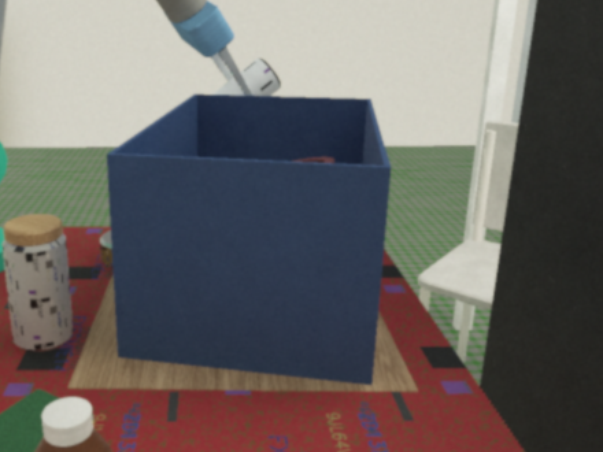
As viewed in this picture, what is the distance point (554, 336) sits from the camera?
964 mm

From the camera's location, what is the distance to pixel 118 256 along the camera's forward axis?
23.79 inches

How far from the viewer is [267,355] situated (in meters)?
0.632

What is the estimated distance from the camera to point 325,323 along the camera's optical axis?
615 millimetres

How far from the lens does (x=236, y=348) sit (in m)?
0.631

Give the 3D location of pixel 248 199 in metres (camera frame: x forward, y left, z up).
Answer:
(0.575, 0.049, 0.025)

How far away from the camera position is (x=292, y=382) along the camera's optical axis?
628 millimetres

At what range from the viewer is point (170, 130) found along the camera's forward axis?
0.778 m

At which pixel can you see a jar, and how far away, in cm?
(37, 281), 61.2 cm

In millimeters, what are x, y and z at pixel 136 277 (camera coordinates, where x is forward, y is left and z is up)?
(611, 165, -52)

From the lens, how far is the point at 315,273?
1.959ft
